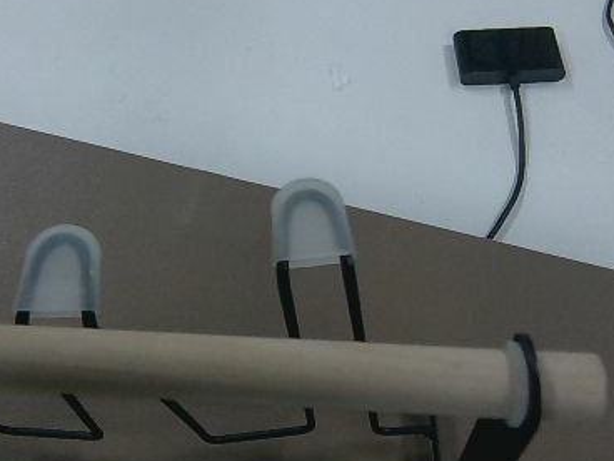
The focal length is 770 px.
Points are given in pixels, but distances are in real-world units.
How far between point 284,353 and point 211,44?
468mm

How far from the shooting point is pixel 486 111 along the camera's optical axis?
21.73 inches

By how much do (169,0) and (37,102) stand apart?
0.138m

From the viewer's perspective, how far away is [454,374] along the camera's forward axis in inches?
6.16

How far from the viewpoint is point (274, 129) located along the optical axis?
54.6cm

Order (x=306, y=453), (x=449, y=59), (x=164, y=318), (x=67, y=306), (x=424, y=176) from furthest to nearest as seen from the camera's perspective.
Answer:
(x=449, y=59) → (x=424, y=176) → (x=164, y=318) → (x=306, y=453) → (x=67, y=306)

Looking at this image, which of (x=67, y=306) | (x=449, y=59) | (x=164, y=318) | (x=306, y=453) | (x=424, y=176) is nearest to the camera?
(x=67, y=306)

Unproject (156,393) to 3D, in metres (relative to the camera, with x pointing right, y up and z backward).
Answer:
(-0.032, -0.034, -0.161)

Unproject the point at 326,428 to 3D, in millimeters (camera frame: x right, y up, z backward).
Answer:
(8, -84, -330)

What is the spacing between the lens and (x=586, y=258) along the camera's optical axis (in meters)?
0.487

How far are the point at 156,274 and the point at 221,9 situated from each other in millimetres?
311

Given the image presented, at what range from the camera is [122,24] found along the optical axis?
60.5 cm

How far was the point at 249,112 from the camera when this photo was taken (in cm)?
55.5

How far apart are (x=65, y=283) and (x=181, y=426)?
156 millimetres

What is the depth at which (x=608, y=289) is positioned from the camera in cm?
36.1

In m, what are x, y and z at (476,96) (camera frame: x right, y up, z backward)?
(0.121, 0.097, -0.560)

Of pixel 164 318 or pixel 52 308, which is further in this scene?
pixel 164 318

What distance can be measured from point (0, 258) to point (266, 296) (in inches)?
5.28

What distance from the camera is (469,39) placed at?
1.886 ft

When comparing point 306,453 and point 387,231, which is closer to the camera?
point 306,453

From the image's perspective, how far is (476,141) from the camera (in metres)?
0.538

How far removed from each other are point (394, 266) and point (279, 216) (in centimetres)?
17.8

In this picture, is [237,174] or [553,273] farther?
[237,174]
